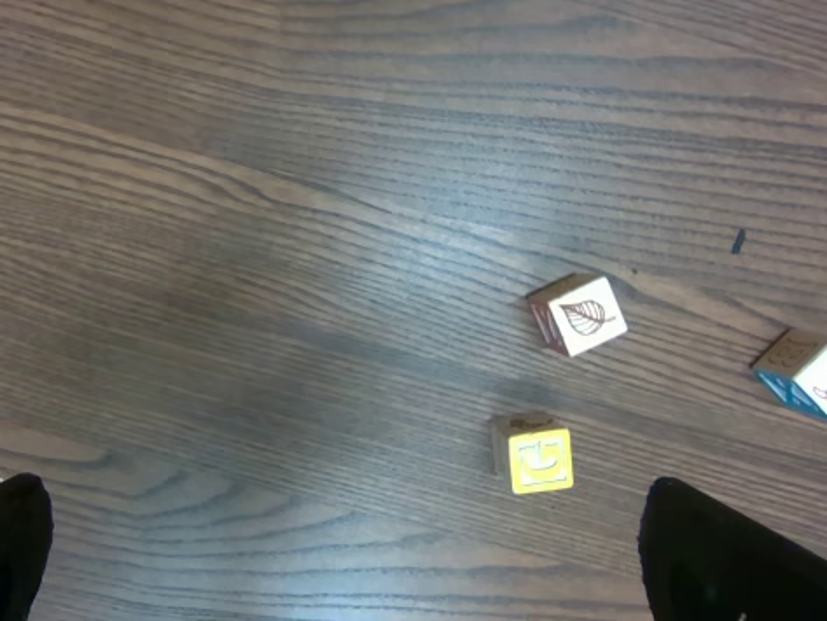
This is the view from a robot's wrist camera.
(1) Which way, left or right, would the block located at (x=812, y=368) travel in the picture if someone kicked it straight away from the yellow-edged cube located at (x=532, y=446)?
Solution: right
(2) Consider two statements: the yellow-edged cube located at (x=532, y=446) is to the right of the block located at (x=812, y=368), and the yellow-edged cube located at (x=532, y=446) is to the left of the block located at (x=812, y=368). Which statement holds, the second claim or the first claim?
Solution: the second claim
